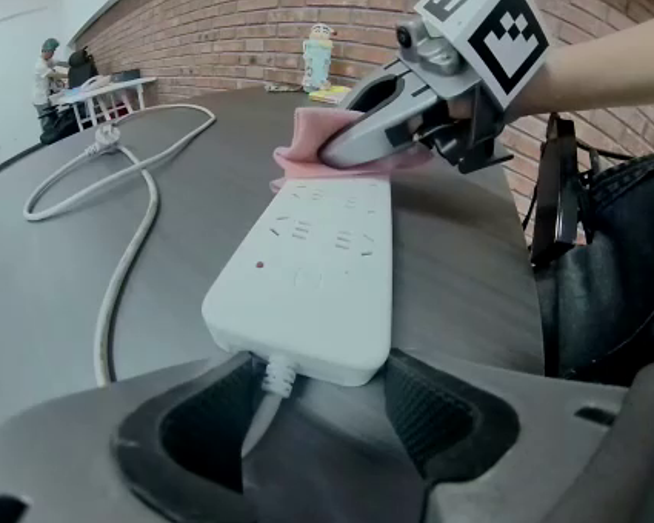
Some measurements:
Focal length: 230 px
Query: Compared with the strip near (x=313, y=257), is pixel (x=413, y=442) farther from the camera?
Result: No
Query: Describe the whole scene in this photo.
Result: A hand-held gripper presses a pink cloth against a white power strip lying on a dark grey table, with its white cord looped to the left. Another gripper's dark jaws are at the bottom of the view. A brick wall runs along the back, and a person stands by a white table in the distance.
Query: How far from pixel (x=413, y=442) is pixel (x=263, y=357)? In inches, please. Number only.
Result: 3.1
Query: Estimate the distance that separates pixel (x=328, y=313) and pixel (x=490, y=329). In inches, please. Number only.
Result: 4.6
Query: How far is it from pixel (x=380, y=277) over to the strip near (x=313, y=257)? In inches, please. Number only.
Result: 1.4
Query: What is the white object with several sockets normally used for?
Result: Powering several electrical devices
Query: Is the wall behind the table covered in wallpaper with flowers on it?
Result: No, the wall is made of brick.
